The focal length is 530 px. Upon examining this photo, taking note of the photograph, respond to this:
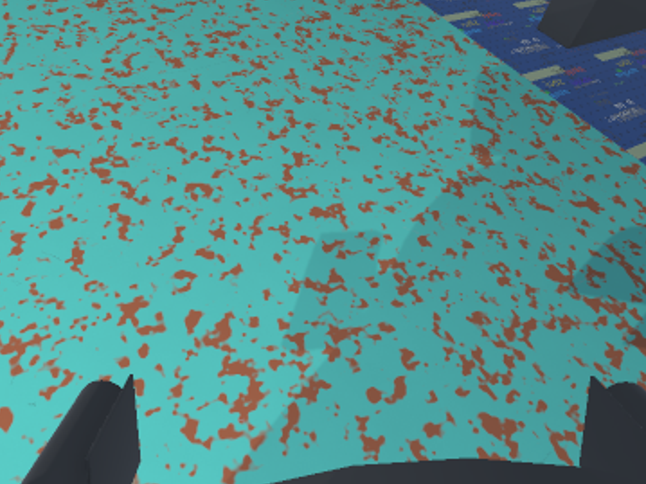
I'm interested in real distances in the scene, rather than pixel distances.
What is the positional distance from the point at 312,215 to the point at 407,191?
53mm

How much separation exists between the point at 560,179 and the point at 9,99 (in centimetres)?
28.8

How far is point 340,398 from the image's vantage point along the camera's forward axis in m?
0.191

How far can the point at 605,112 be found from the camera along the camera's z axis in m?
1.660

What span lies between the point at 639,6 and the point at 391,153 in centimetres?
217.8

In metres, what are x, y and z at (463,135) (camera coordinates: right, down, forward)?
(0.079, -0.060, 0.302)

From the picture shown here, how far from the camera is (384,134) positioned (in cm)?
29.0

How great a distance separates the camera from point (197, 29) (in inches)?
12.72

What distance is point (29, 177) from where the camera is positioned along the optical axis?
0.223 metres

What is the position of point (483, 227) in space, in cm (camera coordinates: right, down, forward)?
(7.5, -0.7, 25.8)

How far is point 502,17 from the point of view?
1.983 m

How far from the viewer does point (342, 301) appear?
0.708ft

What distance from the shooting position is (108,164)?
23.6 centimetres

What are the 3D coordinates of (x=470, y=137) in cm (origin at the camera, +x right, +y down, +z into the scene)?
(8.3, -5.9, 30.3)

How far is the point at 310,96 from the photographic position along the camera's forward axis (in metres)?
0.300
